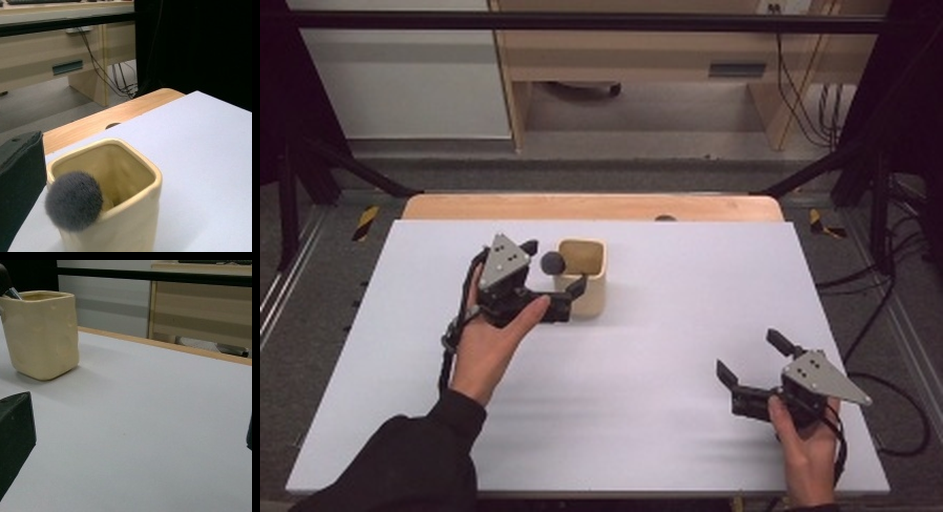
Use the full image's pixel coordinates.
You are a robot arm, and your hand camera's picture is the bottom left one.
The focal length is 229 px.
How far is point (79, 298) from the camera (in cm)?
178.3
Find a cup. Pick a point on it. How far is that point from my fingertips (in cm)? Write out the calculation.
Where the fingertips would meet: pixel (138, 399), depth ≈ 11.2 cm
Cup: pixel (40, 334), depth ≈ 28.3 cm
Ahead = object depth − fingertip depth = 28.3 − 11.2 = 17.1 cm
Right of the fingertips ≈ -10.8 cm
Down from the fingertips ≈ -7.1 cm
Distance = √(ahead² + right² + down²) = √(17.1² + (-10.8)² + (-7.1)²) = 21.4 cm
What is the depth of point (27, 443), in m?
0.085
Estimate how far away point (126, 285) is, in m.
1.530
